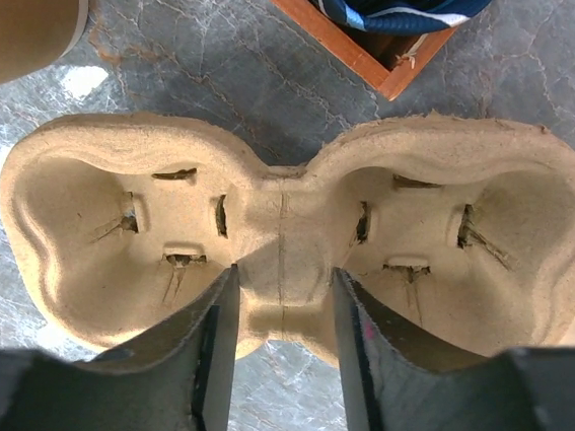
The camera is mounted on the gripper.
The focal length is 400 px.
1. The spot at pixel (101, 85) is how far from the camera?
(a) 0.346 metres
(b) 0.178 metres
(b)
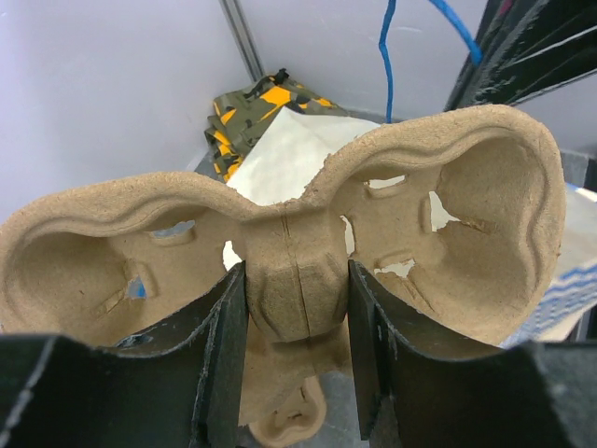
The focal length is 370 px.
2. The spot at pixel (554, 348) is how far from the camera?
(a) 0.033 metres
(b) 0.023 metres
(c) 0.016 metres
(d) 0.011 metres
(a)
